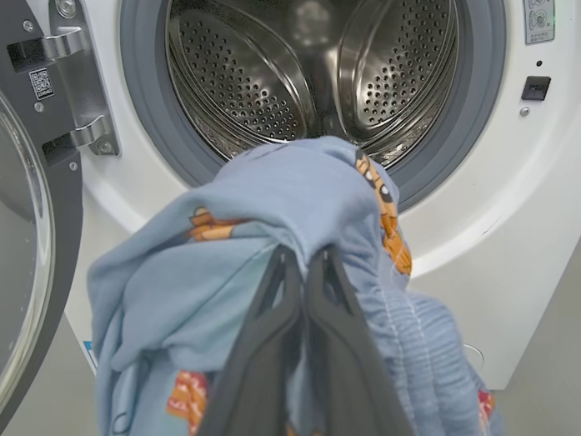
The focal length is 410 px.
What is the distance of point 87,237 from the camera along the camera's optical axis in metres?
0.413

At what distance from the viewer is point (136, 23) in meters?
0.310

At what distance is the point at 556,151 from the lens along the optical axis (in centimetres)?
34.9

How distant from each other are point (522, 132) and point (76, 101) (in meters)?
0.389

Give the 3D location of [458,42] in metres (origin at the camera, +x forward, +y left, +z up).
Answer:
(0.335, -0.146, 0.153)

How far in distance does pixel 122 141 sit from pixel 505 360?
516 mm

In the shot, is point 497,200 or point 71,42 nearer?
point 71,42

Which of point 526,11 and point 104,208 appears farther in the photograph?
point 104,208

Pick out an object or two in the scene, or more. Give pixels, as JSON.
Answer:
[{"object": "garment", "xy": [185, 290]}]

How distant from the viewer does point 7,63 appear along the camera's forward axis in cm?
25.7

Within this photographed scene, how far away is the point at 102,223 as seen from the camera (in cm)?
40.4

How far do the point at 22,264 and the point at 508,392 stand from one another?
0.609m

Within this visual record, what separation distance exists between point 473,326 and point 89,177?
1.460ft

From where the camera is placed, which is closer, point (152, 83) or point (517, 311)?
point (152, 83)

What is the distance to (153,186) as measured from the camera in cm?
39.9

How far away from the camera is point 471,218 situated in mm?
407

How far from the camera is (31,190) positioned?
0.216 m

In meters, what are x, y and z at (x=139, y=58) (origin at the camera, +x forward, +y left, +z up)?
(0.326, 0.122, 0.129)
